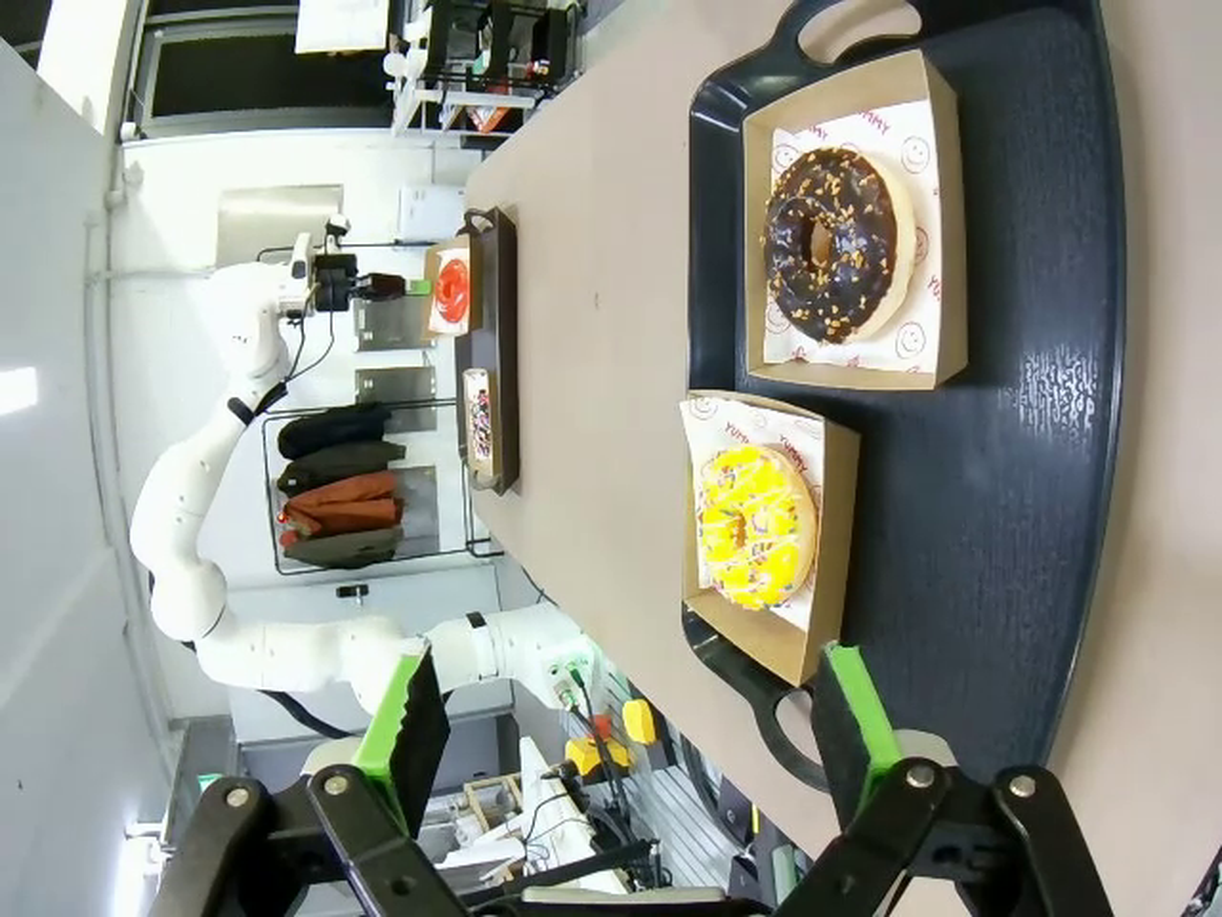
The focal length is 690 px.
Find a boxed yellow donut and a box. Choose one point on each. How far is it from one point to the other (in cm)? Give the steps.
Boxed yellow donut: pixel (783, 619), depth ~ 37.7 cm
Box: pixel (902, 77), depth ~ 26.2 cm
Difference in the image plane ~ 26.6 cm
Depth difference = 37.7 - 26.2 = 11.5 cm
Straight-line distance = sqrt(difference in the image plane**2 + depth difference**2) = sqrt(26.6**2 + 11.5**2) = 29.0 cm
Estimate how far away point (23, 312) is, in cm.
218.0
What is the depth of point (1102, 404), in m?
0.214
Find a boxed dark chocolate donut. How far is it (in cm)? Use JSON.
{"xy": [854, 297], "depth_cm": 29.0}
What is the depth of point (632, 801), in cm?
101.7
